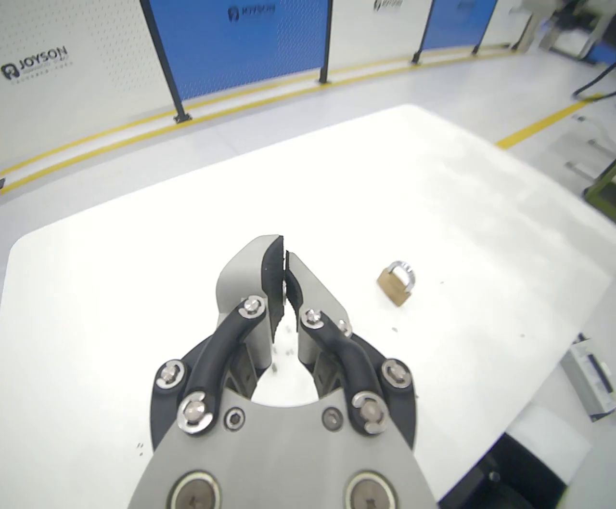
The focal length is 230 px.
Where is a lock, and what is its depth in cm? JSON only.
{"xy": [396, 285], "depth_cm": 28.4}
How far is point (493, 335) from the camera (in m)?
0.274
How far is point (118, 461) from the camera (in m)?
0.202
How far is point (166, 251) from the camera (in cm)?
35.3
